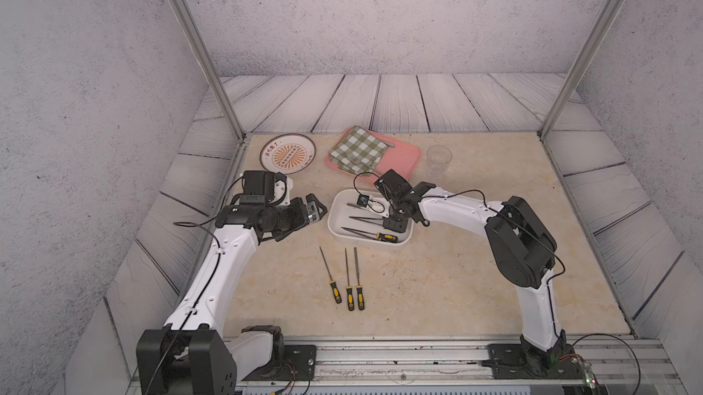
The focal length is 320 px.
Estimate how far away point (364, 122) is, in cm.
124.0
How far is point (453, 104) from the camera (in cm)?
117.2
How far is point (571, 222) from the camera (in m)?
0.995
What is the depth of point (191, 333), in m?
0.404
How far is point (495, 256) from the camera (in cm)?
55.2
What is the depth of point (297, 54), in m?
1.022
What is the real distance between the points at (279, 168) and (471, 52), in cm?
75.0
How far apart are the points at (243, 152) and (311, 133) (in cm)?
26.6
